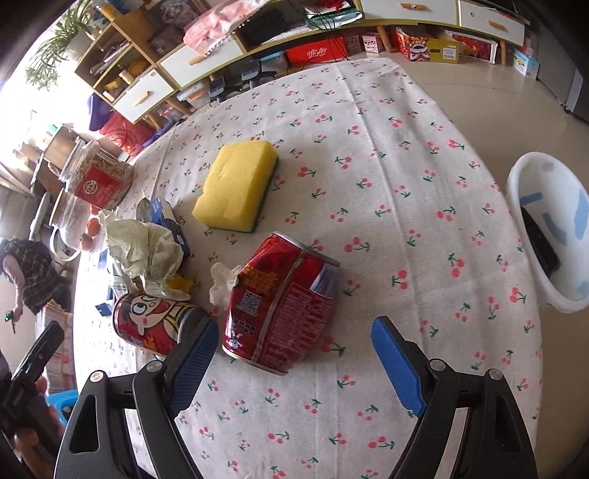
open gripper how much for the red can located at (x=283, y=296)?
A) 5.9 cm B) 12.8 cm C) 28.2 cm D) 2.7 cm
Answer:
A)
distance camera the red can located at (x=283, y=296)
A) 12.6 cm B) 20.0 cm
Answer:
A)
